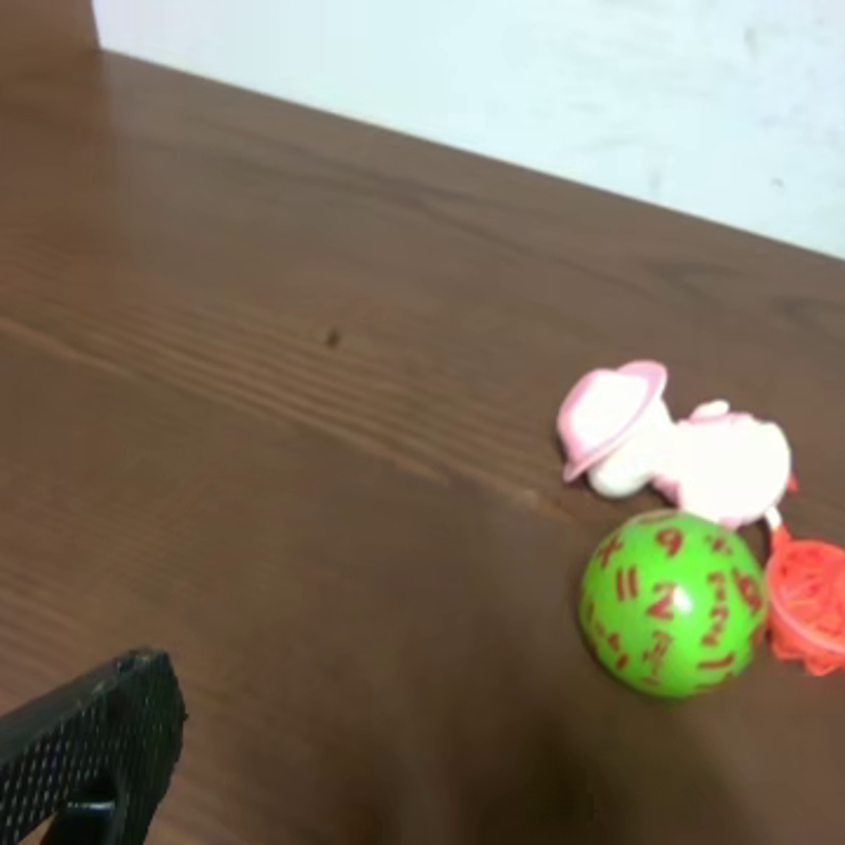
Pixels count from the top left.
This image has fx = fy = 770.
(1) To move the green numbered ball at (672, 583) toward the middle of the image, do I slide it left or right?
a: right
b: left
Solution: b
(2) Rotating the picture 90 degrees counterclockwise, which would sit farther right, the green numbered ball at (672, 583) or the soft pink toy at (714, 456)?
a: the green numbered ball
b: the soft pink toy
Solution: a
